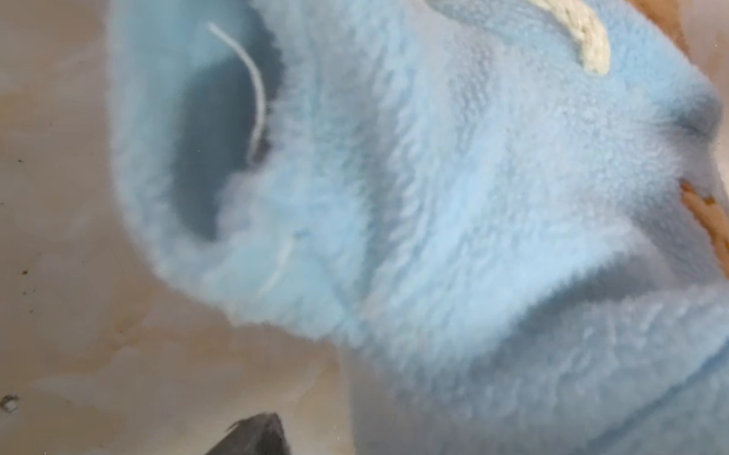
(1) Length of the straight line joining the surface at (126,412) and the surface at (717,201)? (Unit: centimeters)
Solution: They're about 15.3cm apart.
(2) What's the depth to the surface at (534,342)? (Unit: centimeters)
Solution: The camera is 7.1cm from the surface at (534,342).
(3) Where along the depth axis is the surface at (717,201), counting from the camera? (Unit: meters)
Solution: Its depth is about 0.097m.
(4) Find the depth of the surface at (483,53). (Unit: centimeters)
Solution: Somewhere near 8.0cm.
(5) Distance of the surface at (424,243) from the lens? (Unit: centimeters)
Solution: Close to 6.7cm.
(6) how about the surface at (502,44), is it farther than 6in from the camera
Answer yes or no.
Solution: No
